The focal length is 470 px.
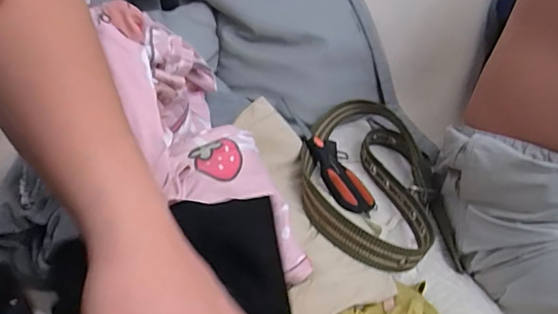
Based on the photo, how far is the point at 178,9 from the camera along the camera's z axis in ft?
2.39

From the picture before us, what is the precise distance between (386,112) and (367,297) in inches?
13.66

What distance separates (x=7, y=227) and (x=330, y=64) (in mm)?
482

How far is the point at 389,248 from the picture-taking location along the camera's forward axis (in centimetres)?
50.3

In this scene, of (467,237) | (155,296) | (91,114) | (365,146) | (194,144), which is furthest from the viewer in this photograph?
(365,146)

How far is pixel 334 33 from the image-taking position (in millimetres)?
749

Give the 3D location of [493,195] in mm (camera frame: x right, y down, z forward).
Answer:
(255, 46, 560)

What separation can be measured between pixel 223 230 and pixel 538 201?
0.36 meters

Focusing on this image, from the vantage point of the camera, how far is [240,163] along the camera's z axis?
50.4 cm

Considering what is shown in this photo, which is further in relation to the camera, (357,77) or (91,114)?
(357,77)

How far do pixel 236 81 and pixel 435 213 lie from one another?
14.10 inches

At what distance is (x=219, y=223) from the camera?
15.79 inches

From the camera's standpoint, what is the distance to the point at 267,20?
73.8 centimetres

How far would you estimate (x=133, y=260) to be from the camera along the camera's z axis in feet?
0.76

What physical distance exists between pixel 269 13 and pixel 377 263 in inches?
16.87

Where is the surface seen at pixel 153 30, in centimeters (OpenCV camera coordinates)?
(-14.5, -14.6, 54.4)

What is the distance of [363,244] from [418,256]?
66mm

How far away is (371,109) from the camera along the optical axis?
75.2 cm

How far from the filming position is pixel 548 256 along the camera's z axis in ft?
1.71

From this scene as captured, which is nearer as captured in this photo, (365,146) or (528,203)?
(528,203)

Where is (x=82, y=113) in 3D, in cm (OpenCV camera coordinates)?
(-10.8, -2.4, 25.9)

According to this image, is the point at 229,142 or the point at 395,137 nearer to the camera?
the point at 229,142

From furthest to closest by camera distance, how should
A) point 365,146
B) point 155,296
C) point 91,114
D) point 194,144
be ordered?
point 365,146 → point 194,144 → point 91,114 → point 155,296
